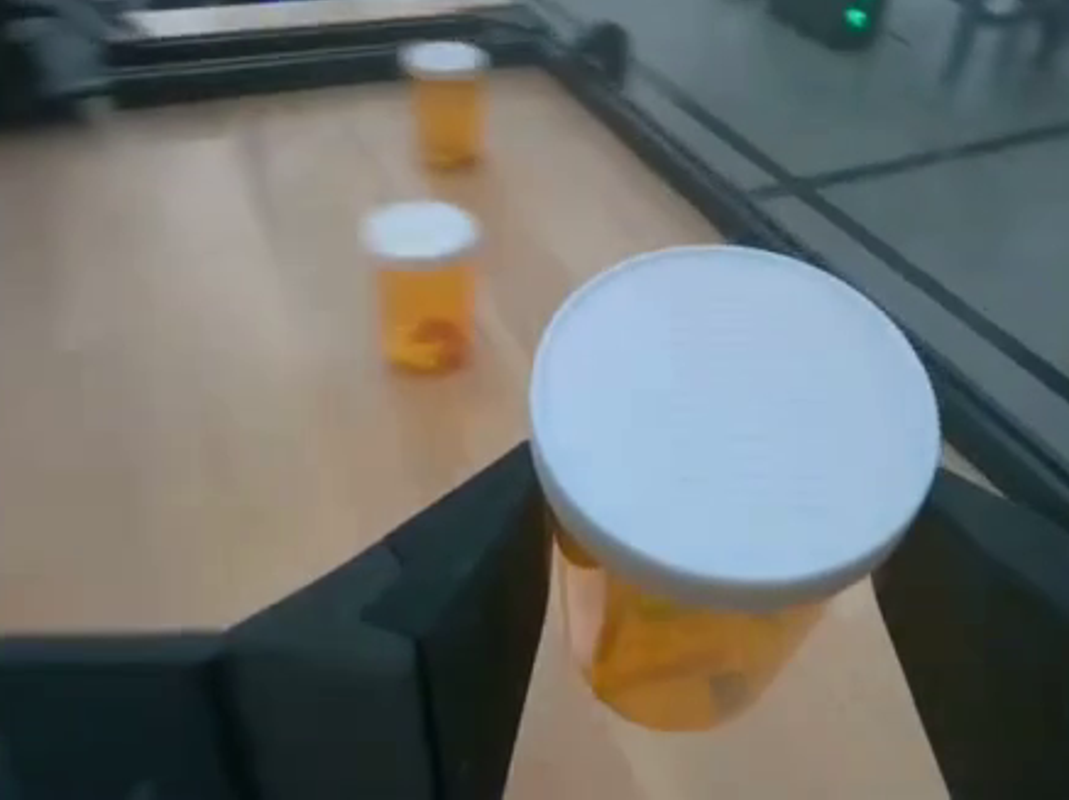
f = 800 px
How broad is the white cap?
4.3 cm

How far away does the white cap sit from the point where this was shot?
8.3 cm

